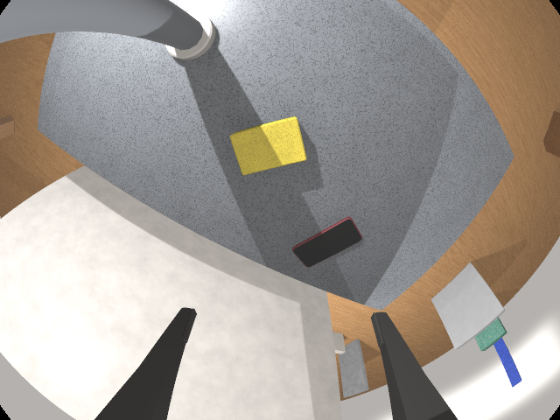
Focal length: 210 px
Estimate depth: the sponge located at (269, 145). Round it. 0.32 m
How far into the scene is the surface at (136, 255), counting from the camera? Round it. 0.56 m
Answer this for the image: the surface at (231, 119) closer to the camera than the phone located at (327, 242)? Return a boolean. True
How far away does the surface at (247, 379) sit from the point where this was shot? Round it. 0.45 m
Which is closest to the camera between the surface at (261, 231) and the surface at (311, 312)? The surface at (261, 231)
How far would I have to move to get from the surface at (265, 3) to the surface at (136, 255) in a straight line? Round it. 0.74 m
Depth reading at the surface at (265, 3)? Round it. 0.23 m
